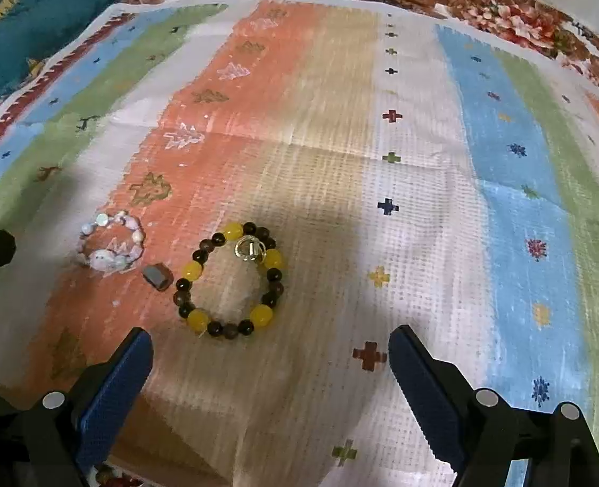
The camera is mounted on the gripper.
The Euclidean distance from the surface at (x=257, y=41) to the surface at (x=267, y=16) measures 0.10 m.
The depth of the surface at (x=433, y=340) is 0.19 m.
The depth of the surface at (x=257, y=41) is 0.39 m.
From the viewpoint of this photo, the surface at (x=468, y=237) is 0.23 m away.
The camera is separated from the surface at (x=491, y=347) by 0.18 m.
The depth of the surface at (x=323, y=317) is 0.20 m.
The surface at (x=267, y=16) lies at roughly 0.44 m from the camera.
